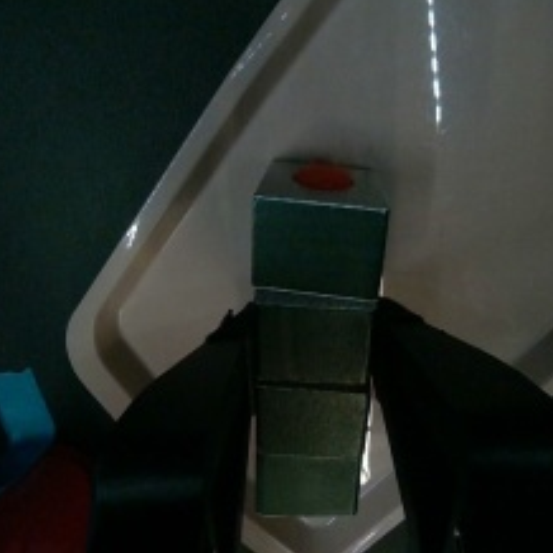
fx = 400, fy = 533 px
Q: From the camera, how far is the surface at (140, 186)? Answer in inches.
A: 6 inches.
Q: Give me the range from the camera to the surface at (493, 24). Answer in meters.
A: 0.13 meters.
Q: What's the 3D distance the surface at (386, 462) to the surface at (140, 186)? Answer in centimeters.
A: 14 centimeters.
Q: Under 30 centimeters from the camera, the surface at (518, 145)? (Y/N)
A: Y.
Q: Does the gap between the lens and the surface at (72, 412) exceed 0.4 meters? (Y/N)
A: N.
